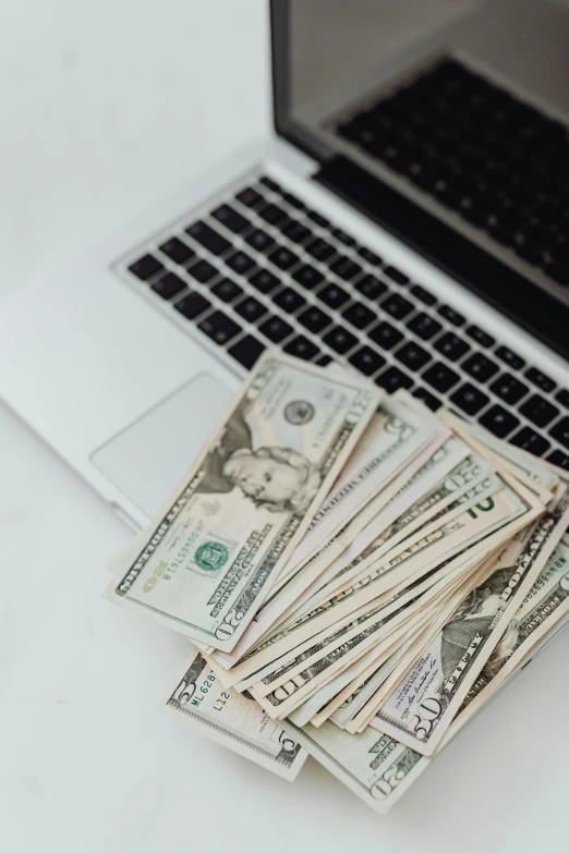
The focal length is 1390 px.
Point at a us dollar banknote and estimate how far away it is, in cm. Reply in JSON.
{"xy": [246, 500], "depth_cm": 64.6}
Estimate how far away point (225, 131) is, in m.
0.836
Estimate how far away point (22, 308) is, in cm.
70.8
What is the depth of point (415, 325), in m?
0.690
